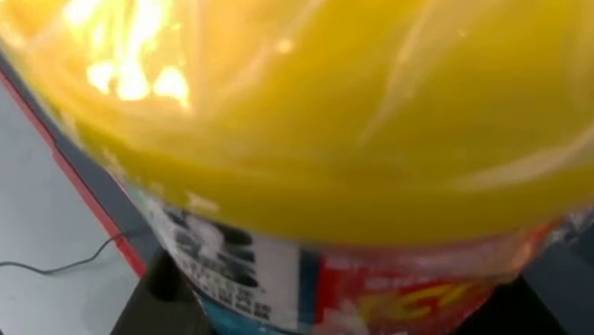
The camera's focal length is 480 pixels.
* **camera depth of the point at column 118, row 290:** 1.291 m.
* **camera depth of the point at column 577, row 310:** 0.352 m.
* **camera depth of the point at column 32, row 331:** 1.238 m.
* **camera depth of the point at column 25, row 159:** 1.484 m.
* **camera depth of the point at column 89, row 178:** 1.364 m.
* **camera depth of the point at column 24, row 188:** 1.430 m.
